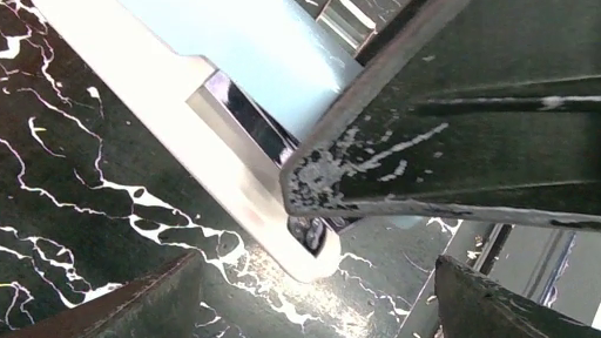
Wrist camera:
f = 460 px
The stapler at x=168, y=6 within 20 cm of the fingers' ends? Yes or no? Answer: Yes.
